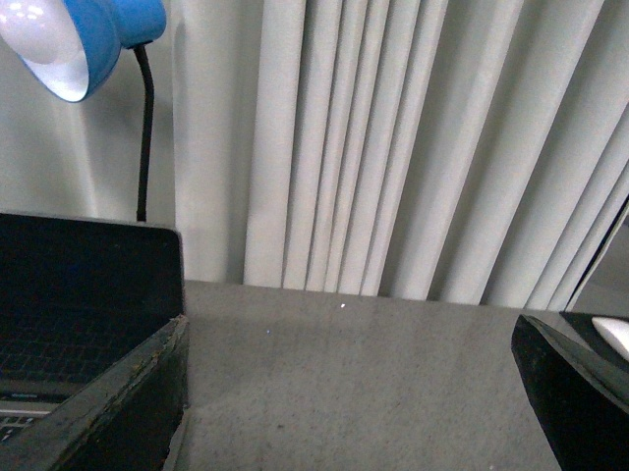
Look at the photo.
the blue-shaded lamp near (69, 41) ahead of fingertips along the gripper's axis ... 280 mm
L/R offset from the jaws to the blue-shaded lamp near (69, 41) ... Left: 210 mm
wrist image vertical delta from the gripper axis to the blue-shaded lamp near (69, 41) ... Up: 52 mm
